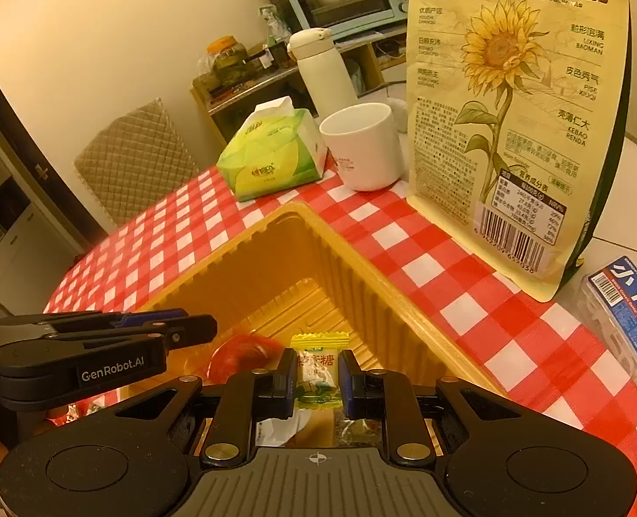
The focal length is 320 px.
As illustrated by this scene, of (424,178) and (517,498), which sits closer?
(517,498)

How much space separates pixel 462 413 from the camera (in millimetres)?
66

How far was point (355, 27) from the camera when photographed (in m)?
0.961

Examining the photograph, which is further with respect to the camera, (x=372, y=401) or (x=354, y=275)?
(x=354, y=275)

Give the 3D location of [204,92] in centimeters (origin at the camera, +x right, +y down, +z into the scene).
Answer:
(-42.9, -63.7, 107.3)

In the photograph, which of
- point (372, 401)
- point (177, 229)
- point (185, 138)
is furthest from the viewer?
point (185, 138)

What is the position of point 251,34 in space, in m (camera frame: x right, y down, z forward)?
(-0.271, -0.929, 1.098)

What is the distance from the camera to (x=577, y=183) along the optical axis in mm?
148

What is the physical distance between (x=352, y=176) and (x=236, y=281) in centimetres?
17.3

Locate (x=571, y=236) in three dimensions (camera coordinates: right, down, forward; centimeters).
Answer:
(16.4, -1.7, 16.5)

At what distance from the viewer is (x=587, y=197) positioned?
0.474 feet

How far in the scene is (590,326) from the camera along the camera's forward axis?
167 mm

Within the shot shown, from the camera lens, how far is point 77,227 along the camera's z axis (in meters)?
2.667

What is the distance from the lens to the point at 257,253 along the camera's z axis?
0.964 ft

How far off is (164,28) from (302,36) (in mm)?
1025

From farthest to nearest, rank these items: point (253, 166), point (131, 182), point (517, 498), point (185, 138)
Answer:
point (185, 138) > point (131, 182) > point (253, 166) > point (517, 498)

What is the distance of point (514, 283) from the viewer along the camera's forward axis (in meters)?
0.224

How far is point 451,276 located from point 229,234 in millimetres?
293

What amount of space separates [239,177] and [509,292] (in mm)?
362

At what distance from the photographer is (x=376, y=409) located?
0.089 meters

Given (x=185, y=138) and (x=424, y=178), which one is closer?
(x=424, y=178)

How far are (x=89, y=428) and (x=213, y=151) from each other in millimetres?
1458

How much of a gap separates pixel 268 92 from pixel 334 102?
912mm
